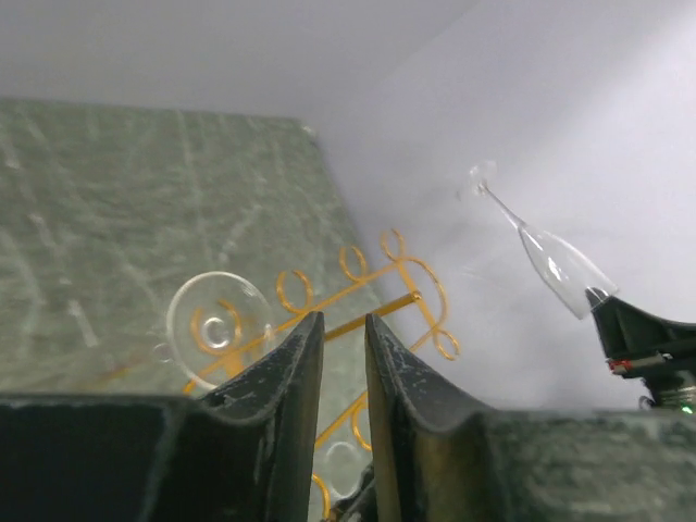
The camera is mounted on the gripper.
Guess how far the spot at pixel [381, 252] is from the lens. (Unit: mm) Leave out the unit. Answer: 1005
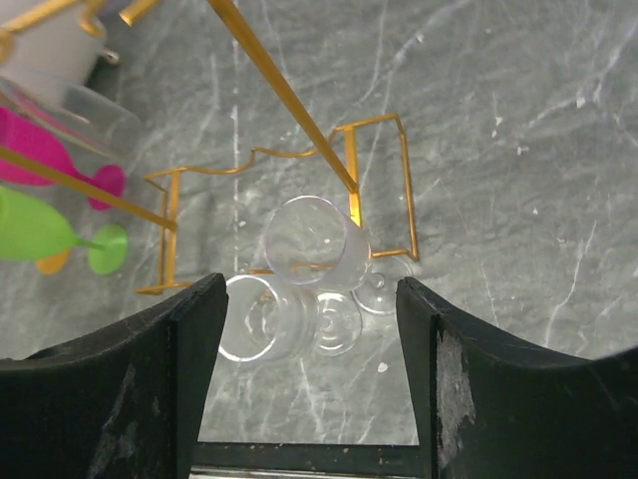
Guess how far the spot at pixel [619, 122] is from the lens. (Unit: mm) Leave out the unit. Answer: 377
